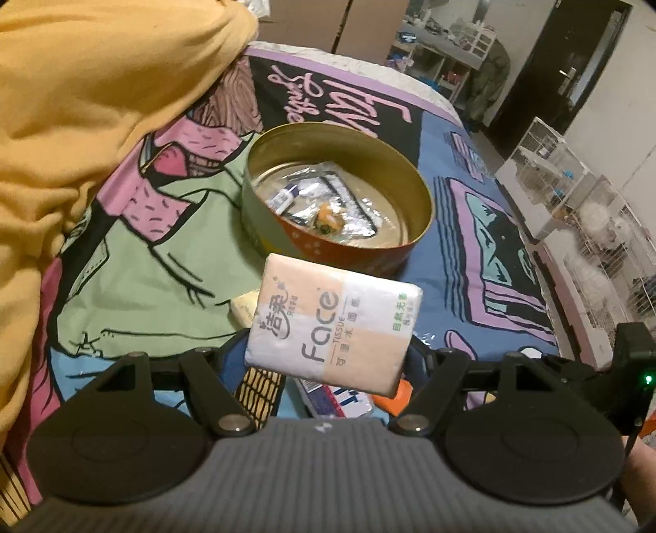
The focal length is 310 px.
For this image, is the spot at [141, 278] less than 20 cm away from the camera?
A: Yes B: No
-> B
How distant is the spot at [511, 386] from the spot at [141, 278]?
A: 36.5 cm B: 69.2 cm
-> A
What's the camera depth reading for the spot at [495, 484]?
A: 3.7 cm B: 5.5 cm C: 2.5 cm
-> A
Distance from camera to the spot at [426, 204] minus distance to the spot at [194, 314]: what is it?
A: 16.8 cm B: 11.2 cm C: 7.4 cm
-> B
